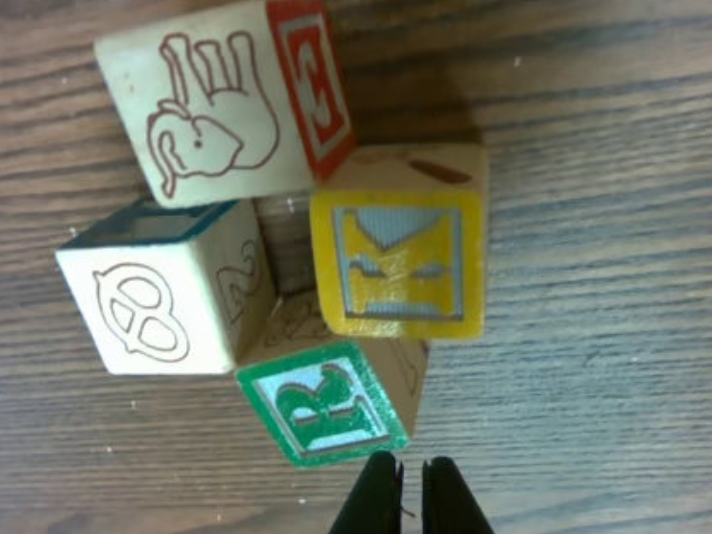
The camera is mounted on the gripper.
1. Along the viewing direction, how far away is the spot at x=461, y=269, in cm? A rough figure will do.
10 cm
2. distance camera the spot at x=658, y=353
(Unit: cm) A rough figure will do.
13 cm
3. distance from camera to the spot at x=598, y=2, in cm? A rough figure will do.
10 cm
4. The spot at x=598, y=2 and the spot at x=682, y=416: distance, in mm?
103 mm
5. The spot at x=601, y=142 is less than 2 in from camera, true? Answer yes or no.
no
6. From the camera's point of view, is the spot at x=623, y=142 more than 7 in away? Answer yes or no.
no
